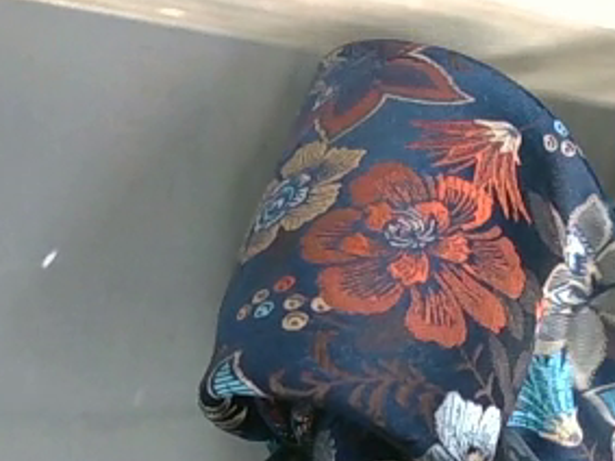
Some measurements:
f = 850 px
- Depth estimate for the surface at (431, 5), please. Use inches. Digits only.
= 5.7
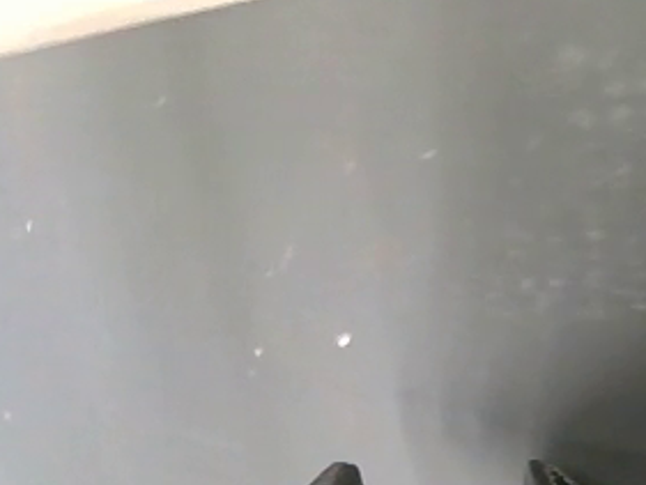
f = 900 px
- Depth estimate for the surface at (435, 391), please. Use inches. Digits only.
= 6.2
